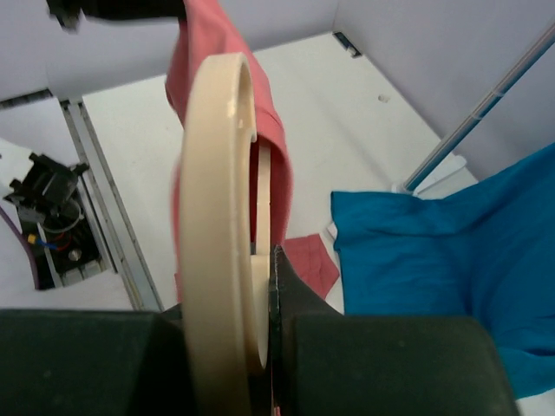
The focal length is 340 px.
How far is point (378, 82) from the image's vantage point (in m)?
0.868

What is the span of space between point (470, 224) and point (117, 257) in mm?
648

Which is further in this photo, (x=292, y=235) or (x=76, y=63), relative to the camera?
(x=76, y=63)

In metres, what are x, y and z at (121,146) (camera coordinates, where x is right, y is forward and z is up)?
(-0.318, 0.689, 0.137)

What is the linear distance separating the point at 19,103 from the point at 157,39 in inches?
12.55

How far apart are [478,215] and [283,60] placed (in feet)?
1.925

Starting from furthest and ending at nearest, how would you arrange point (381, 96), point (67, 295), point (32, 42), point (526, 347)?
point (381, 96) > point (32, 42) > point (67, 295) > point (526, 347)

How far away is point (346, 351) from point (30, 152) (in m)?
0.574

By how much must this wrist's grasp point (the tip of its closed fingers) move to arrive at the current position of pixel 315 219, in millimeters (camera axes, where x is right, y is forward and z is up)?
(79, 510, 4)

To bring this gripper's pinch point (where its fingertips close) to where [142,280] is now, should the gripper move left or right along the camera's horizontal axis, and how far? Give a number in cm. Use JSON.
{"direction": "left", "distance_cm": 22.2}

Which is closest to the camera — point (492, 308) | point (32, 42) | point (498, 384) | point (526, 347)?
point (498, 384)

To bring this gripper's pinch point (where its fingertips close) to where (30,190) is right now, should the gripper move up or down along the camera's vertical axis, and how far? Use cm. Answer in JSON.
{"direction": "up", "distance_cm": 4.8}

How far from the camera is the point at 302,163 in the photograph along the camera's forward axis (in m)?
0.719

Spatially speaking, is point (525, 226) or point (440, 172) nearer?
point (525, 226)

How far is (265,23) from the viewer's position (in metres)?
0.857

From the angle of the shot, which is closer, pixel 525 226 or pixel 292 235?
pixel 525 226

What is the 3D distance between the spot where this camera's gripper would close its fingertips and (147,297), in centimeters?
47.6

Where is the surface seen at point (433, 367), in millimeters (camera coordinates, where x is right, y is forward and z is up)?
(14, 31, -14)

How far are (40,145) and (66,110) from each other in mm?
112

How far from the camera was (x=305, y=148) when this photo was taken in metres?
0.739

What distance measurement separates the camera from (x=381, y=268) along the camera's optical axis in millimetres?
615

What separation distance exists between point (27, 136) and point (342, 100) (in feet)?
2.245

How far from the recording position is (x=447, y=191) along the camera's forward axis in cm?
72.2

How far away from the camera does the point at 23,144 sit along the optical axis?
65.8 centimetres

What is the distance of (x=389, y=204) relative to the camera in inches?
26.36

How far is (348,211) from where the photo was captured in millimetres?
654

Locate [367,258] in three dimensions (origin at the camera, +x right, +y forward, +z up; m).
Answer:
(0.162, 0.614, -0.082)
